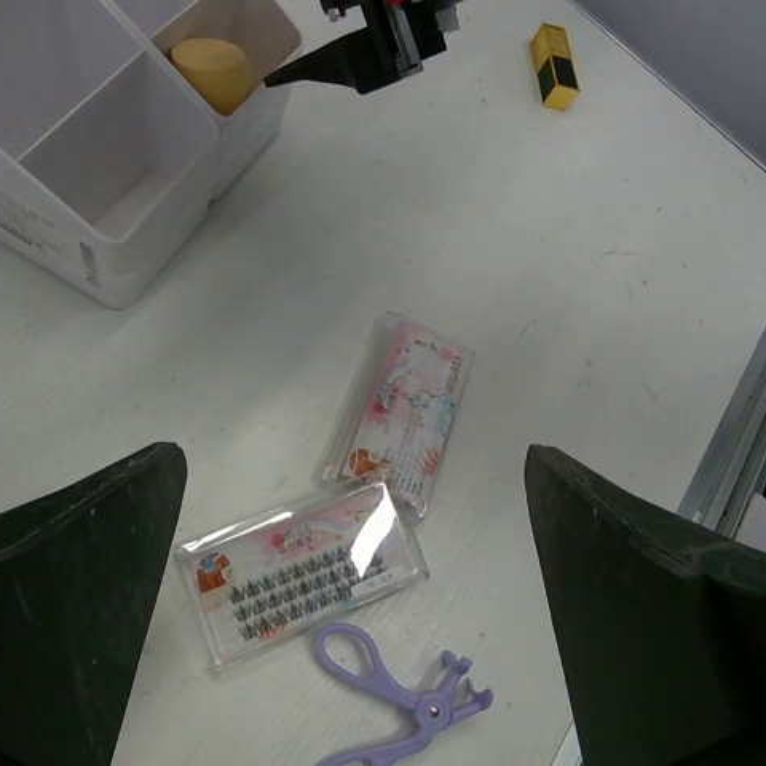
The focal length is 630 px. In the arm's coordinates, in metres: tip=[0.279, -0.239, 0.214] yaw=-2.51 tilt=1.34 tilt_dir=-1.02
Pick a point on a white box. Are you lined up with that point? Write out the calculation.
White box: at (72, 86)
Spot straight below the gripper: (248, 577)
Gap right in the image ≈ -0.127 m
Gap up in the image ≈ 0.254 m
Image right, in the arm's axes = (cos(yaw), sin(yaw)) = (cos(-2.51), sin(-2.51)) = (-0.807, -0.590)
Image up, in the arm's axes = (-sin(yaw), cos(yaw)) = (0.590, -0.807)
Move = gap right × image right + gap up × image up = -0.127 × (-0.807, -0.590) + 0.254 × (0.590, -0.807) = (0.252, -0.130) m
Target = tip + move = (0.279, -0.239) + (0.252, -0.130) = (0.531, -0.369) m
Length of the move = √(0.252² + (-0.130)²) = 0.284 m
Lined up (within 0.02 m)? 0.284 ≥ 0.02, so no
